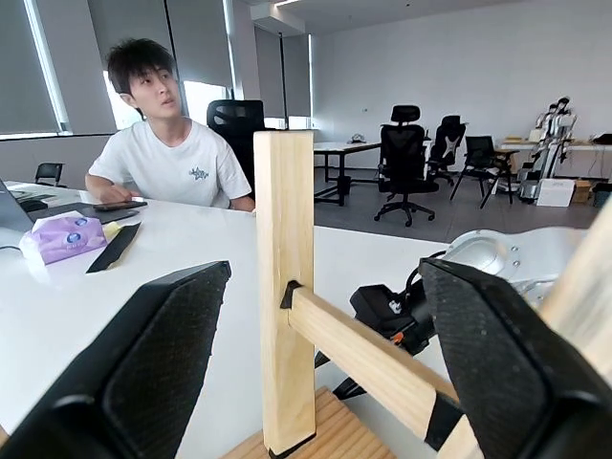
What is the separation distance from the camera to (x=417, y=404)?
0.445 feet

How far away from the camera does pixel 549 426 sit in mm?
46

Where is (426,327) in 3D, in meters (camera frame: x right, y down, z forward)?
(0.095, 0.068, 0.249)

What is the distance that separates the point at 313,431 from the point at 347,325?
0.110 metres

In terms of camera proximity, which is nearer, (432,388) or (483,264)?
(432,388)

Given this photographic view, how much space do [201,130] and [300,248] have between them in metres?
1.053

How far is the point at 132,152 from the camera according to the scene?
1025 mm

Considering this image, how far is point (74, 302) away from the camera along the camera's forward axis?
0.426 m

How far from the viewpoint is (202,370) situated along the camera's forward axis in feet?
0.266

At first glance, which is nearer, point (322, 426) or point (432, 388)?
point (432, 388)

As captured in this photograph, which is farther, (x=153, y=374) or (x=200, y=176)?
(x=200, y=176)

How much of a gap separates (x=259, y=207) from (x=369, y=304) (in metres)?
0.125

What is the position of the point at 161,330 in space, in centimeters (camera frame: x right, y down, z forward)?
(-3.2, 1.7, 6.0)

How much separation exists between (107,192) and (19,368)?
32.15 inches

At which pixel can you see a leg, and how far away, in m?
(282, 285), 0.182 m

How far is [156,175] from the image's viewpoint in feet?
3.447

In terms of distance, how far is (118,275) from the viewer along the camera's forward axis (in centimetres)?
50.2

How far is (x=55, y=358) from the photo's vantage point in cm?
32.2
